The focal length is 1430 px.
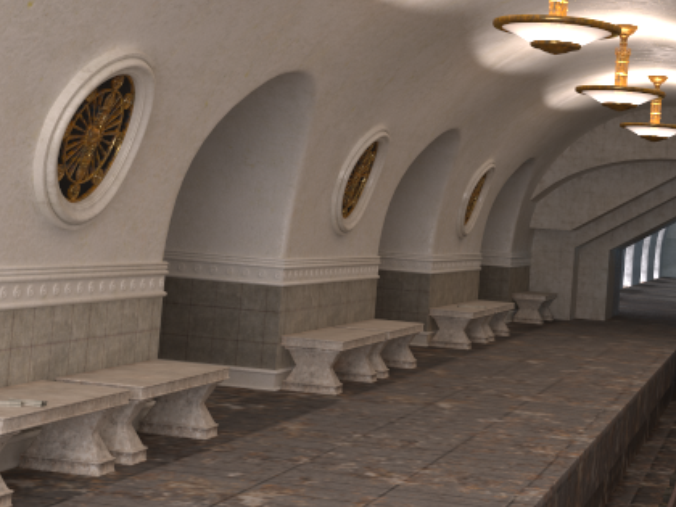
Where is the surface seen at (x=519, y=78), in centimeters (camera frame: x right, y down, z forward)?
(226, -219, 1763)

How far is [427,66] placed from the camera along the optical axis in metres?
14.6

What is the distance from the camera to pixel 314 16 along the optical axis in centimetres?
1119

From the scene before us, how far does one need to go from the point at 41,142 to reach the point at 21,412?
1.74 meters

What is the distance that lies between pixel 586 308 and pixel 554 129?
5.92 m

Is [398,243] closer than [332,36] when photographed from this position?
No

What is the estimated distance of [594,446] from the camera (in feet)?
38.6

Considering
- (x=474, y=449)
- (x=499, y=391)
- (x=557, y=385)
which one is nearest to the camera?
(x=474, y=449)

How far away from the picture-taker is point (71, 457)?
29.5 feet

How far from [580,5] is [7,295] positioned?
7514 millimetres

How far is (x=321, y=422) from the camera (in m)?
11.7

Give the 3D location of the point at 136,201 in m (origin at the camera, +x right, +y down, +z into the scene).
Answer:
(-1.42, -0.37, 10.30)

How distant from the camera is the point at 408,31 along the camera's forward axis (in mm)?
13067

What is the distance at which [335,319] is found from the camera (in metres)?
15.3

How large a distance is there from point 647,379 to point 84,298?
29.5 ft

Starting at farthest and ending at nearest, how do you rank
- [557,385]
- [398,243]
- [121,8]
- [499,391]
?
[398,243] > [557,385] > [499,391] > [121,8]

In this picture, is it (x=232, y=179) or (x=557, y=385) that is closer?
(x=232, y=179)

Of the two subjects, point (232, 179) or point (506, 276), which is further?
point (506, 276)

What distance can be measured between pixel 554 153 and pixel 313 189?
11.6 m

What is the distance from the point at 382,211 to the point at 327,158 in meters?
2.65

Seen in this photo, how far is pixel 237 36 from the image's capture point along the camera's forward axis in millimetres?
10395

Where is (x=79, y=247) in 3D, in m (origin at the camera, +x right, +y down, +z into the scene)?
(-1.69, -0.05, 9.64)

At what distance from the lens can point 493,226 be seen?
2508cm
